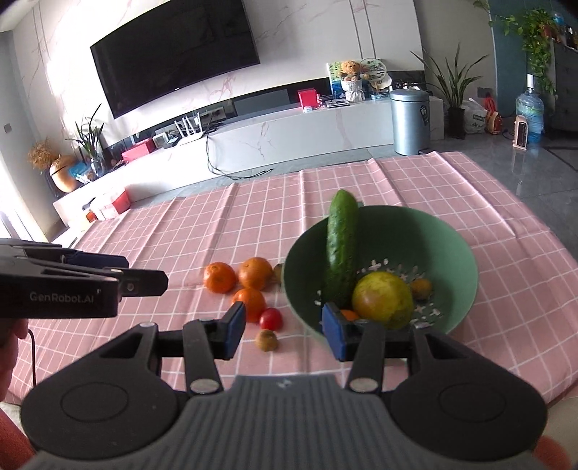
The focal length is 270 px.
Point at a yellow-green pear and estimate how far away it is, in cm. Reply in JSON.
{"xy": [383, 300], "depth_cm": 23.9}
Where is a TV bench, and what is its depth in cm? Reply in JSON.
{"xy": [289, 134], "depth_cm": 164.9}
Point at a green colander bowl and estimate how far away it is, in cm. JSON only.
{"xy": [448, 235], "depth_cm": 25.9}
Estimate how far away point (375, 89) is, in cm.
156.9
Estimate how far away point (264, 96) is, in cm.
173.5
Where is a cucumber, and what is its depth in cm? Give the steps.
Location: (341, 246)
Edge pixels: (326, 248), (357, 250)
Apparent size = sqrt((357 - 326)^2 + (250 - 248)^2) = 31 px
Real size: about 3.3 cm
Depth = focal length * real size / apparent size = 270 * 3.3 / 31 = 28.7 cm
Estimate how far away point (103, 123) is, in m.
1.71
